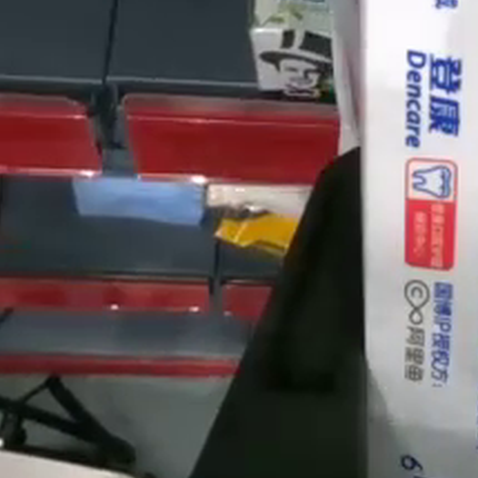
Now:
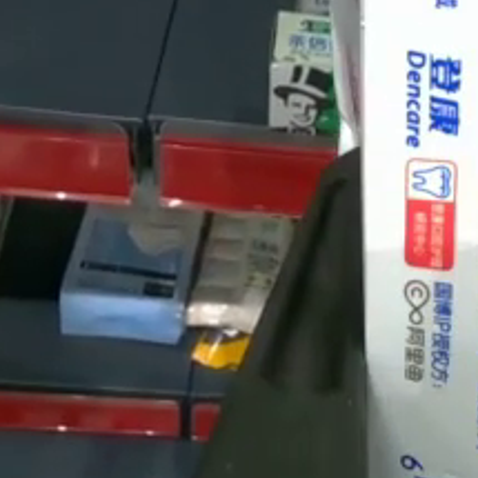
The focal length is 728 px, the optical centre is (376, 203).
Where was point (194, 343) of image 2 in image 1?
[217, 222]
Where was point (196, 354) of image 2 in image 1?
[221, 232]
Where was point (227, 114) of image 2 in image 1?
[205, 67]
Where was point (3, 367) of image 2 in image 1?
[24, 252]
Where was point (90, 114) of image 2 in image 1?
[32, 80]
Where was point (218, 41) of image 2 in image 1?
out of view
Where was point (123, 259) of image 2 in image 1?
hidden
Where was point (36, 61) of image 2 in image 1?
out of view
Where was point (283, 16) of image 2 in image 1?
out of view
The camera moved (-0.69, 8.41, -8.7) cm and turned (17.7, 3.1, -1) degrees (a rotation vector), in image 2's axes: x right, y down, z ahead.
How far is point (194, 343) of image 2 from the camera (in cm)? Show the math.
Same point in image 1: (217, 222)
Lens distortion: small
With the camera's turn undone = (217, 222) rotated by (-17.7, -3.1, 1) degrees = (162, 455)
Shift in y = 455 - 343 = 112 px
Pixels from centre = 455 - 203 = 252 px
Depth = (focal length · move down - pixels from centre · move ahead) / shift = (728 · 8.41 - 252 · (-8.7)) / 112 = (6122.48 - (-2192.4)) / 112 = 8314.88 / 112 = 74.2 cm
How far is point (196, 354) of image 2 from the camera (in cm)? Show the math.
Same point in image 1: (221, 232)
Lens distortion: small
With the camera's turn undone = (221, 232) rotated by (-17.7, -3.1, 1) degrees = (165, 466)
Shift in y = 466 - 354 = 112 px
Pixels from centre = 466 - 203 = 263 px
Depth = (focal length · move down - pixels from centre · move ahead) / shift = (728 · 8.41 - 263 · (-8.7)) / 112 = (6122.48 - (-2288.1)) / 112 = 8410.58 / 112 = 75.1 cm
